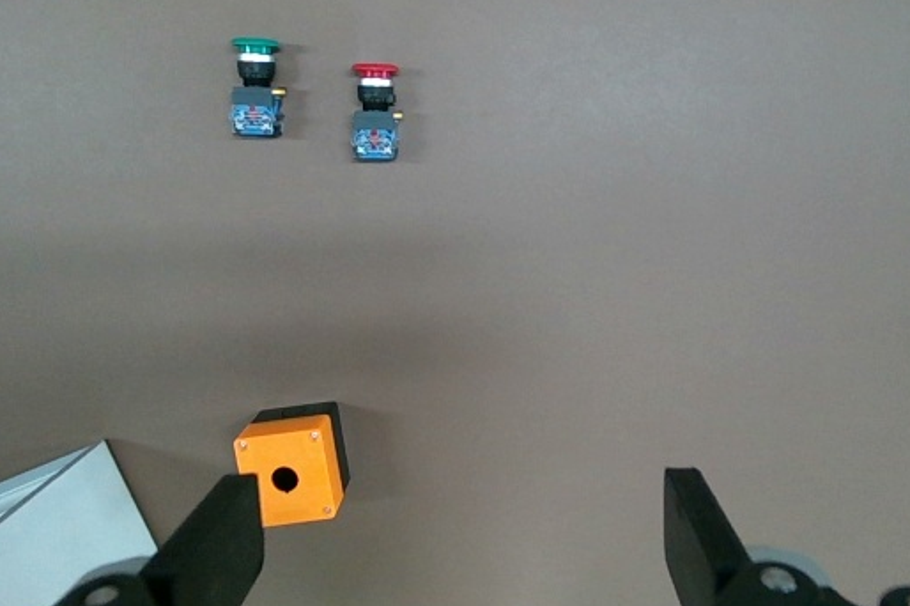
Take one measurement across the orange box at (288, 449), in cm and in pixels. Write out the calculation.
Real span ≈ 9.7 cm
Edges: (282, 407), (300, 521)
Apparent span = √((300 - 282)² + (521 - 407)²) = 115 px
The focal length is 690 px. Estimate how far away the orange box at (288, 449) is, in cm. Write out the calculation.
Depth = focal length · real span / apparent span = 690 · 9.7 / 115 = 58.2 cm
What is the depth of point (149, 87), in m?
0.574
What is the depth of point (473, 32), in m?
0.576
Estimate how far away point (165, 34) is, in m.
0.569
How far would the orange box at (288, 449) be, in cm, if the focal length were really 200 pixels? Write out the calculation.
Depth = focal length · real span / apparent span = 200 · 9.7 / 115 = 16.9 cm
